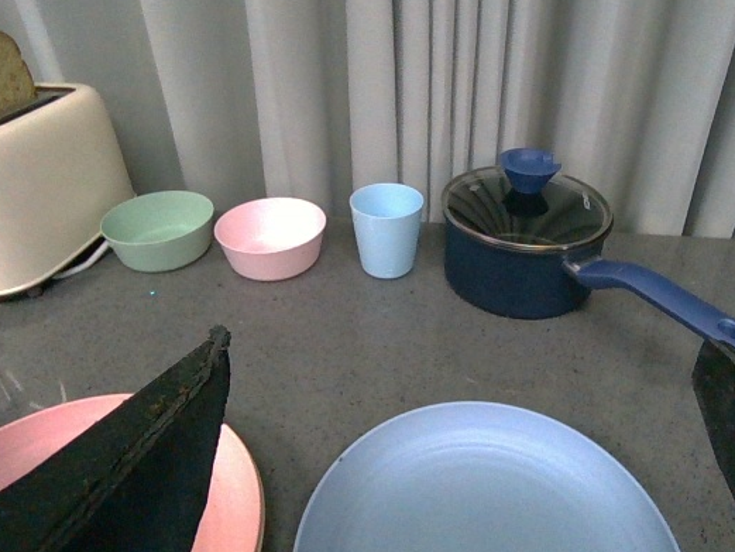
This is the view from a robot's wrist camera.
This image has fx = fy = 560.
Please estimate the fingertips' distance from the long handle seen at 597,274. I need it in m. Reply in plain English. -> Straight-line range from the fingertips to the long handle seen at 597,274: 0.405 m.
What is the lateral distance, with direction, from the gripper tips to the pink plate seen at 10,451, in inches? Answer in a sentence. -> The lateral shift required before the jaws line up with the pink plate seen at 10,451 is 11.0 in to the left.
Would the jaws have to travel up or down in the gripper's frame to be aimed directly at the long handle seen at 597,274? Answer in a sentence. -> To aim directly at the long handle seen at 597,274, the end effector must shift, in its own frame, down.
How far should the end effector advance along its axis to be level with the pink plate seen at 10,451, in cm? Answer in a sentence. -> For the fingertips to be even with the pink plate seen at 10,451, the arm must advance 17.3 cm.
